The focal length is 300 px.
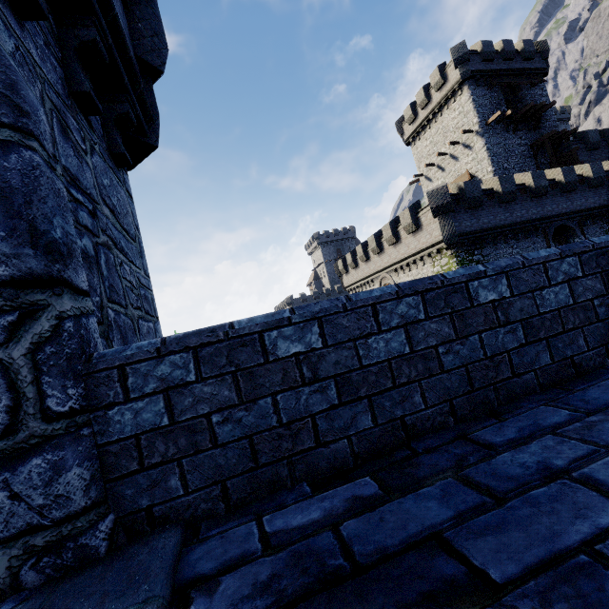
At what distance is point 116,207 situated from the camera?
3666mm

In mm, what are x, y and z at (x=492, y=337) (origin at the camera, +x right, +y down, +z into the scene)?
(1354, 236, 2193)

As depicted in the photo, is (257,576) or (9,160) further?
(9,160)

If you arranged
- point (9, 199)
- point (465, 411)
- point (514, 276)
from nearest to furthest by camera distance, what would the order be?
point (9, 199)
point (465, 411)
point (514, 276)

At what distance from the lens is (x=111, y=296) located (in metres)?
2.84

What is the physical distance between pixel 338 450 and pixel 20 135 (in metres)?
2.48

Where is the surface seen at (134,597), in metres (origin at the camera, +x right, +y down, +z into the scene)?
(-0.64, 1.11, 1.15)

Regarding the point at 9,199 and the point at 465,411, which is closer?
the point at 9,199

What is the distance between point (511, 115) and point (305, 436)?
38723 mm

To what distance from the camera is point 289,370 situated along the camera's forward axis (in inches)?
72.4

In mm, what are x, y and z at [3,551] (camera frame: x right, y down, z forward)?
(-1332, 1092, 1347)

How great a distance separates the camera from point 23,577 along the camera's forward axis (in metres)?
1.36

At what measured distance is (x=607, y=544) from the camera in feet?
3.16

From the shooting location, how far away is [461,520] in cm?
120

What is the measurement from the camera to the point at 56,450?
1.45m

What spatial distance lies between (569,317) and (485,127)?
3503 cm

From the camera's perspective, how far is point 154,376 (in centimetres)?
167

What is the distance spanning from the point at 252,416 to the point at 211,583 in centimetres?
72

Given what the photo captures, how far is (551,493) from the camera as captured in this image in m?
1.23

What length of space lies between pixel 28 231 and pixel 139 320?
2143 millimetres

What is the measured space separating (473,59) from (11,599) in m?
40.9

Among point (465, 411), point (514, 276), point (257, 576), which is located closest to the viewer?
point (257, 576)

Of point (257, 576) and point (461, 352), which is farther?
point (461, 352)
